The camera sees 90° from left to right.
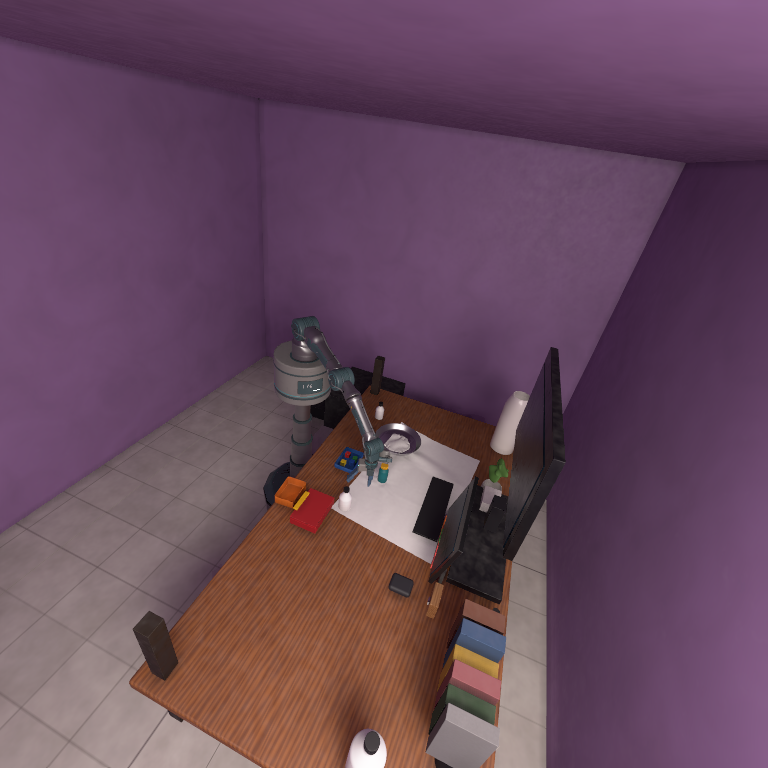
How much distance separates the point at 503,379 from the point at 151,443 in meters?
3.210

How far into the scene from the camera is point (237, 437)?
11.167 feet

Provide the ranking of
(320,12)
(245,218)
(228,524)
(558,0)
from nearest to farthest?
(558,0)
(320,12)
(228,524)
(245,218)

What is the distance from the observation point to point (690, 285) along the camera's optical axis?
193.2cm

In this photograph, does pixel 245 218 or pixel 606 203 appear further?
pixel 245 218

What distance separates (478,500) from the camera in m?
2.078

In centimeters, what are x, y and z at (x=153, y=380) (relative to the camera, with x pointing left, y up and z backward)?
(191.1, 2.9, -315.9)

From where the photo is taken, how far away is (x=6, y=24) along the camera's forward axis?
4.357ft

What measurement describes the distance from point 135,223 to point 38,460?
1692 millimetres

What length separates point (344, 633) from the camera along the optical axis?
1.503 meters

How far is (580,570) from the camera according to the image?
2.148m

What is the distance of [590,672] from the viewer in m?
1.702

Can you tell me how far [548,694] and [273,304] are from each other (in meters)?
3.997

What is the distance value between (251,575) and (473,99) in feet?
6.595

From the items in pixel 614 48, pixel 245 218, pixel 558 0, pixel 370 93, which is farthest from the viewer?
pixel 245 218

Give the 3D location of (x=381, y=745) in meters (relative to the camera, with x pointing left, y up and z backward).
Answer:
(0.007, -0.969, -1.022)

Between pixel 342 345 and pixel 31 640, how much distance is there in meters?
3.145

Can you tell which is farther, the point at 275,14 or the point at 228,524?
the point at 228,524

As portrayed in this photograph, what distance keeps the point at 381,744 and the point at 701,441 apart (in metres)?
1.486

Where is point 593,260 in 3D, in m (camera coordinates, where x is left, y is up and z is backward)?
(-1.645, 0.970, -2.993)

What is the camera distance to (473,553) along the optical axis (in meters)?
1.797

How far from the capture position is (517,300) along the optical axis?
333.2cm

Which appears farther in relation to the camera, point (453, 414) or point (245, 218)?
point (245, 218)
